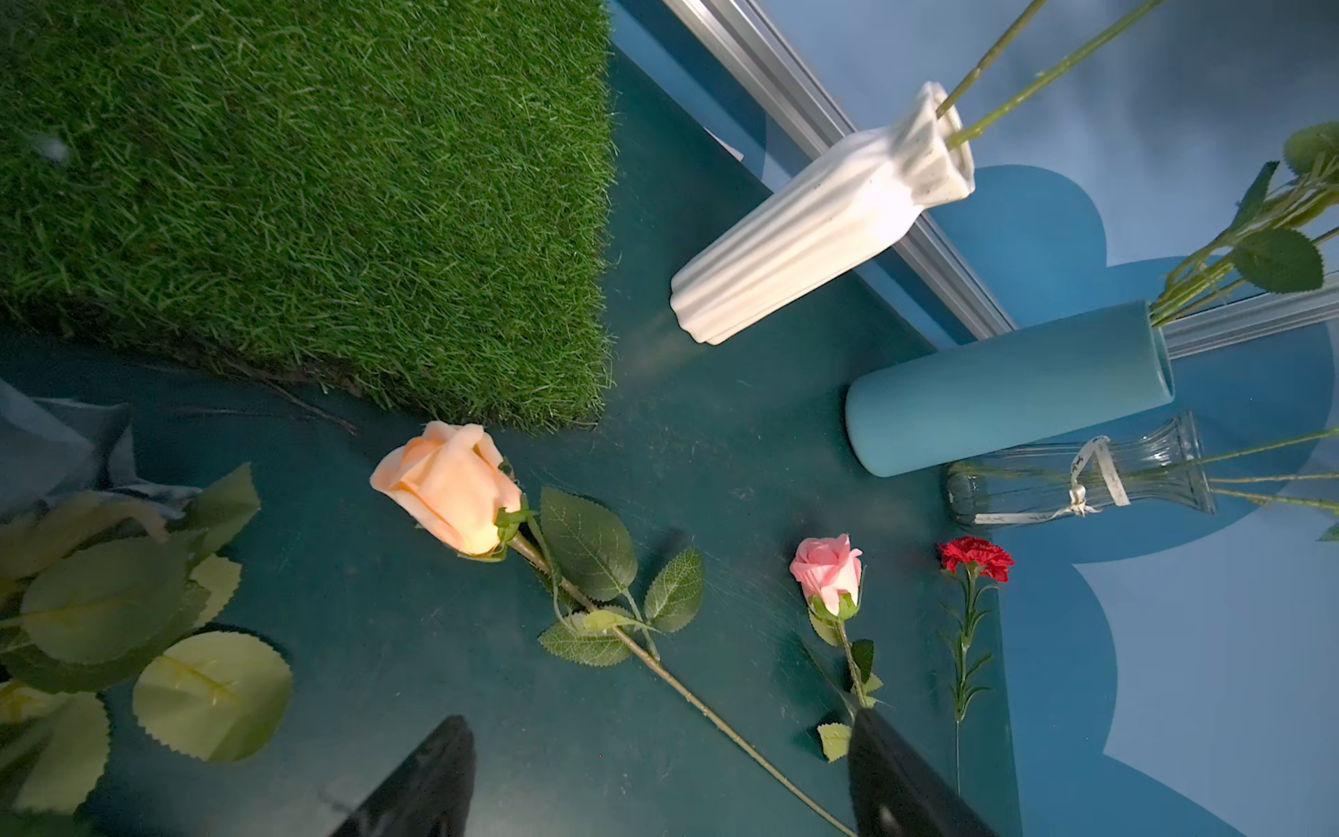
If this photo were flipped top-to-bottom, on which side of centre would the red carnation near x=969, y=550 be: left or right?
right
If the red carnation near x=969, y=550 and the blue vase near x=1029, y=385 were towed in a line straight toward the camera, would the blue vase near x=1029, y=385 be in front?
yes
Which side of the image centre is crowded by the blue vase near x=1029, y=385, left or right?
right
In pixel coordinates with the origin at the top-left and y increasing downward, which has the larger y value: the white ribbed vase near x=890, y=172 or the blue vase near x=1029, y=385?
the blue vase
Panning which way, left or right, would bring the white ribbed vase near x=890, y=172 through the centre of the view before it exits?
right
